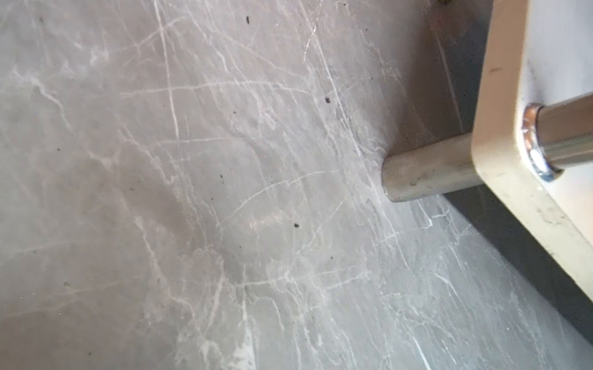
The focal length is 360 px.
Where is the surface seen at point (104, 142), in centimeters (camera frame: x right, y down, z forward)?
(-6.9, -1.5, 11.9)

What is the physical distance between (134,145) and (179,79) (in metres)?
0.035

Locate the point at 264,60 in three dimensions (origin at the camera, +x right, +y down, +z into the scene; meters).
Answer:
(-0.017, -0.055, 0.181)

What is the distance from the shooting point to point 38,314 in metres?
0.093

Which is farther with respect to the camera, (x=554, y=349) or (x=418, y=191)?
(x=554, y=349)

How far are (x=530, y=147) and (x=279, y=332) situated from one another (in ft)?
0.397

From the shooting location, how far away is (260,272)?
0.507 ft

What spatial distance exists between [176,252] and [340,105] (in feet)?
0.403

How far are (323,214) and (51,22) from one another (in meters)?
0.139

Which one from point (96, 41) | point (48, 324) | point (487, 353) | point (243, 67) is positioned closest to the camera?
point (48, 324)

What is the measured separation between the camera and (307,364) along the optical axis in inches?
6.39

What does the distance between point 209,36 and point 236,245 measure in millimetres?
87

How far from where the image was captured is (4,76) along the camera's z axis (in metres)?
0.101

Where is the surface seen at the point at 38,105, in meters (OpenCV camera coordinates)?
(-0.086, -0.026, 0.106)

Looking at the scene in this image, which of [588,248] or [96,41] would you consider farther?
[588,248]

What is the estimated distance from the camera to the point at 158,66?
0.462 ft

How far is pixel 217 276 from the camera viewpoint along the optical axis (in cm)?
14.0

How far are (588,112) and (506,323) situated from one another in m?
0.166

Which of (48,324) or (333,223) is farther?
(333,223)

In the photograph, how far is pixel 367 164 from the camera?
0.218 m

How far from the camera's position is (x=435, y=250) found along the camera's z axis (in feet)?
0.806

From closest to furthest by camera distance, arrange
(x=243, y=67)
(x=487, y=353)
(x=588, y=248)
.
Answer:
1. (x=243, y=67)
2. (x=588, y=248)
3. (x=487, y=353)

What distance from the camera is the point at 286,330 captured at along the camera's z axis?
158 millimetres
